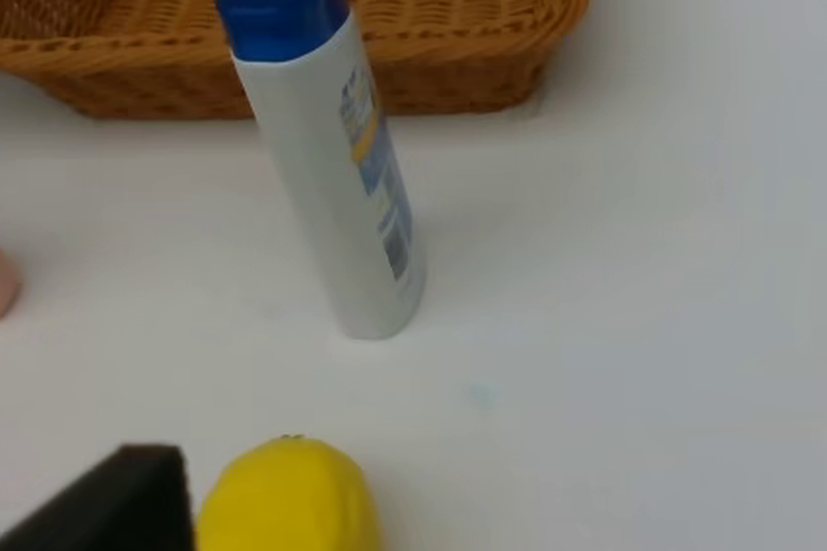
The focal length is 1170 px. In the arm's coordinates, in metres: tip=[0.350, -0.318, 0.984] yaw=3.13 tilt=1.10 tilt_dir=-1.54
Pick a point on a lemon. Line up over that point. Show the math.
Lemon: at (286, 548)
Where the gripper would land: below the picture
Offset right in the picture ≈ -0.106 m
Offset up in the picture ≈ 0.097 m
Picture right, in the arm's axes = (cos(yaw), sin(yaw)) = (cos(3.13), sin(3.13)) = (-1.000, 0.012)
Picture up, in the arm's axes = (-sin(yaw), cos(yaw)) = (-0.012, -1.000)
Move = offset right × picture right + offset up × picture up = -0.106 × (-1.000, 0.012) + 0.097 × (-0.012, -1.000) = (0.105, -0.098) m
Goal = tip + move = (0.350, -0.318) + (0.105, -0.098) = (0.455, -0.416) m
Distance to move = √(0.105² + (-0.098)²) = 0.144 m
Lined up to begin with (within 0.02 m)? 0.144 ≥ 0.02, so no
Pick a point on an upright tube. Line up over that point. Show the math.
Upright tube: at (329, 162)
Where the gripper would land: below the picture
Offset right in the picture ≈ -0.096 m
Offset up in the picture ≈ 0.213 m
Picture right, in the arm's axes = (cos(yaw), sin(yaw)) = (cos(3.13), sin(3.13)) = (-1.000, 0.012)
Picture up, in the arm's axes = (-sin(yaw), cos(yaw)) = (-0.012, -1.000)
Move = offset right × picture right + offset up × picture up = -0.096 × (-1.000, 0.012) + 0.213 × (-0.012, -1.000) = (0.093, -0.214) m
Goal = tip + move = (0.350, -0.318) + (0.093, -0.214) = (0.443, -0.532) m
Distance to move = √(0.093² + (-0.214)²) = 0.233 m
Lined up to begin with (within 0.02 m)? 0.233 ≥ 0.02, so no
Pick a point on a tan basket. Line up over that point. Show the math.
Tan basket: at (484, 53)
Where the gripper would land: below the picture
Offset right in the picture ≈ -0.053 m
Offset up in the picture ≈ 0.314 m
Picture right, in the arm's axes = (cos(yaw), sin(yaw)) = (cos(3.13), sin(3.13)) = (-1.000, 0.012)
Picture up, in the arm's axes = (-sin(yaw), cos(yaw)) = (-0.012, -1.000)
Move = offset right × picture right + offset up × picture up = -0.053 × (-1.000, 0.012) + 0.314 × (-0.012, -1.000) = (0.049, -0.315) m
Goal = tip + move = (0.350, -0.318) + (0.049, -0.315) = (0.399, -0.633) m
Distance to move = √(0.049² + (-0.315)²) = 0.319 m
Lined up to begin with (within 0.02 m)? 0.319 ≥ 0.02, so no
